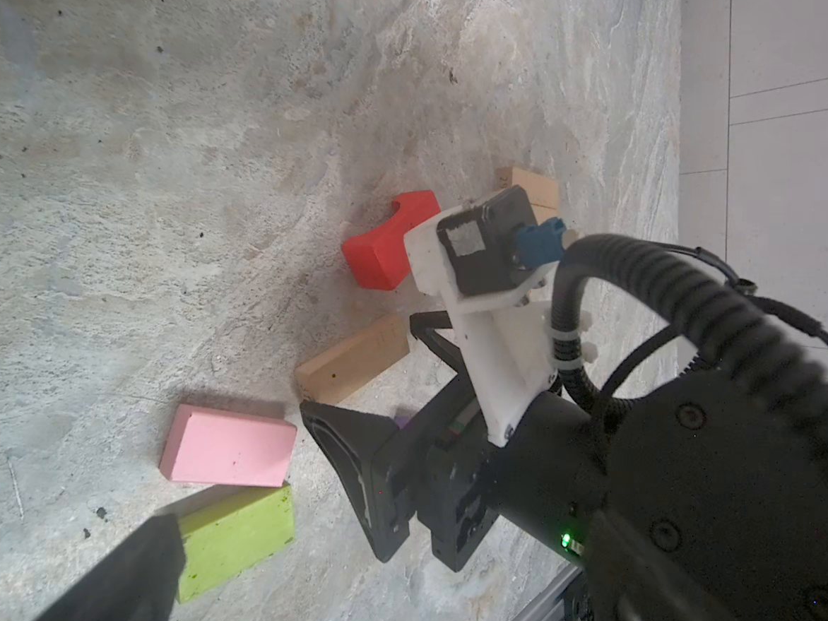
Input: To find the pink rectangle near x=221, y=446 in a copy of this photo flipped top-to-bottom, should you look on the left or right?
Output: Left
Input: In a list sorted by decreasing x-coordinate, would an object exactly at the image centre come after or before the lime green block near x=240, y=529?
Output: Before
